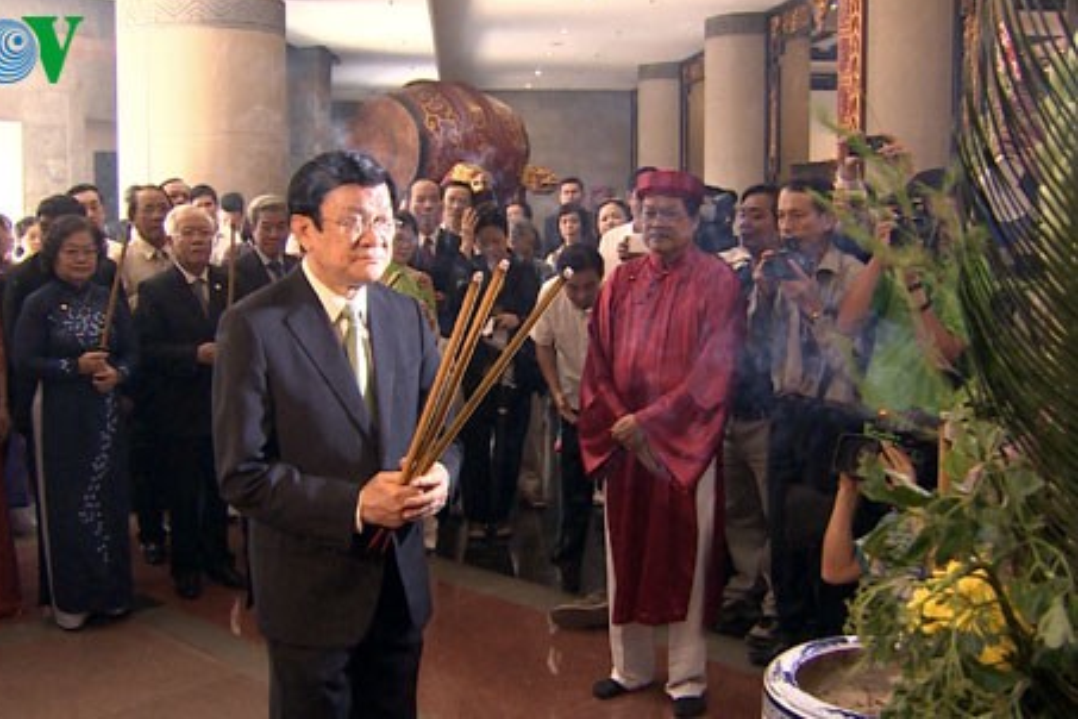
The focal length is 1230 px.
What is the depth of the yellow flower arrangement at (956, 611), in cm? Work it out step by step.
Edge pixels: (910, 595), (1013, 647)
True size ≈ 8.2 cm
Size in the image = sqrt((1013 - 910)^2 + (647 - 595)^2) = 115 px
Depth = focal length * true size / size in the image = 1230 * 8.2 / 115 = 87.7 cm
